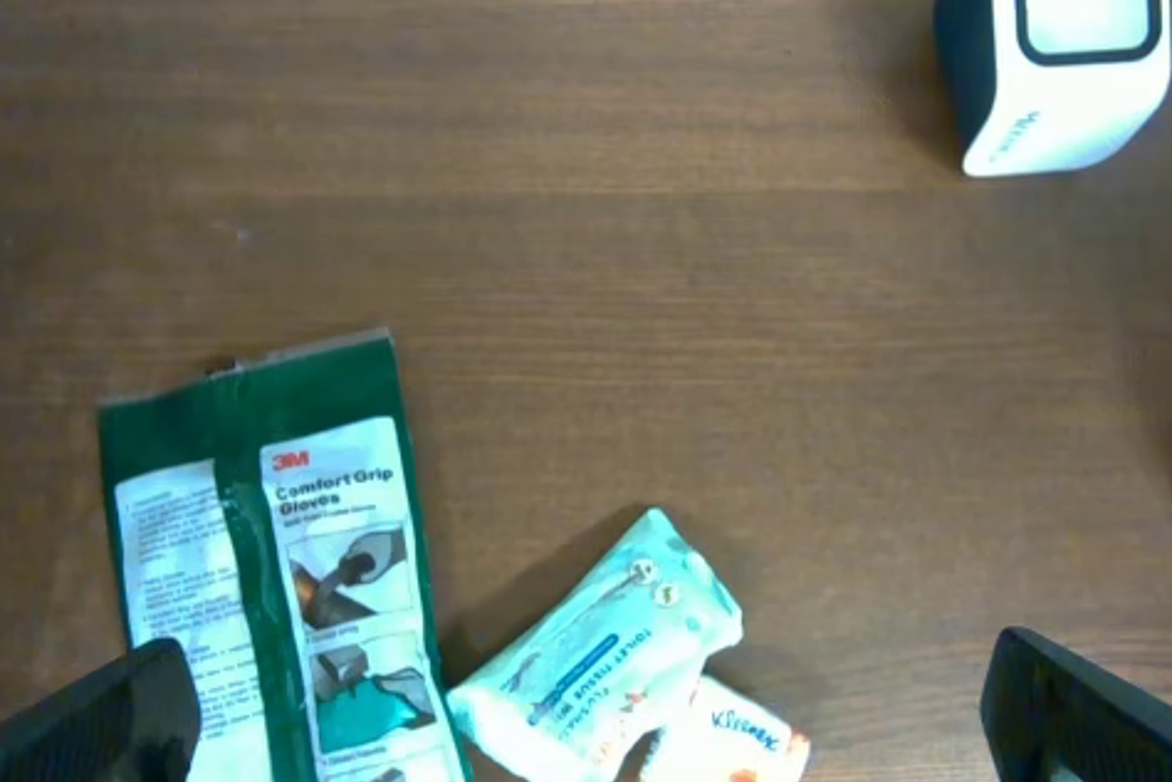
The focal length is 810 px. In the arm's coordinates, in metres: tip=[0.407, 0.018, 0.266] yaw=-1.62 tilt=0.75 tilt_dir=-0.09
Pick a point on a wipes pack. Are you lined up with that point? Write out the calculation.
Wipes pack: pixel (589, 681)
Going straight down, the gripper lands at: (565, 649)
Error right in the image ≈ 0.011 m
Error up in the image ≈ -0.011 m
Image right, in the arm's axes = (cos(yaw), sin(yaw)) = (cos(-1.62), sin(-1.62)) = (-0.049, -0.999)
Image up, in the arm's axes = (-sin(yaw), cos(yaw)) = (0.999, -0.049)
Move = error right × image right + error up × image up = 0.011 × (-0.049, -0.999) + (-0.011) × (0.999, -0.049) = (-0.012, -0.010) m
Goal = tip + move = (0.407, 0.018) + (-0.012, -0.010) = (0.395, 0.008) m
Distance to move = √((-0.012)² + (-0.010)²) = 0.016 m
Lined up (within 0.02 m)? 0.016 < 0.02, so yes
